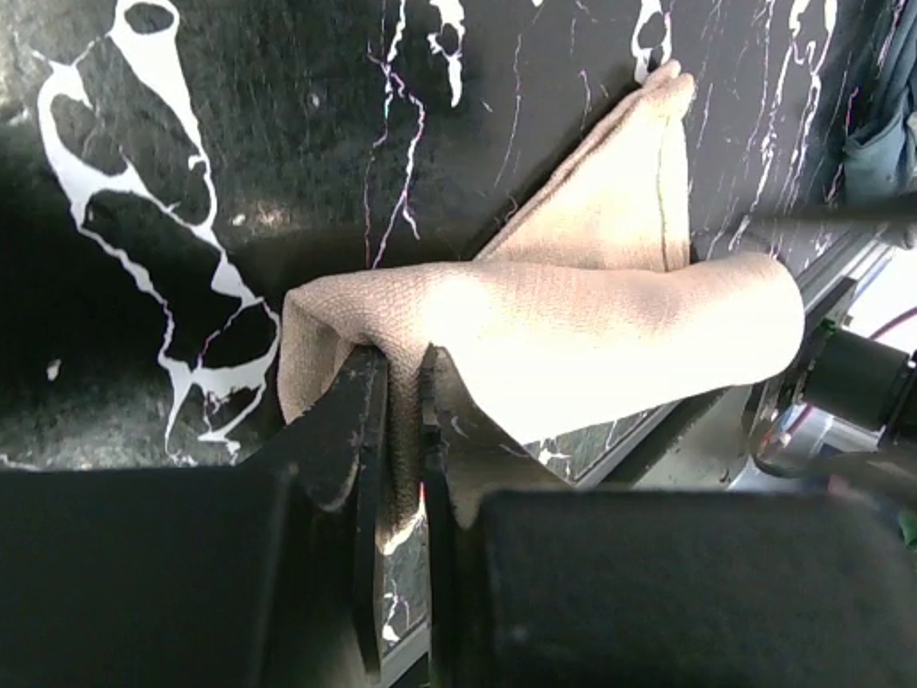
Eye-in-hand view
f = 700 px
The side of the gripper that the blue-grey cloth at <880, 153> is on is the right.
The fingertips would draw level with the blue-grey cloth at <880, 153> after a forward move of 24.2cm.
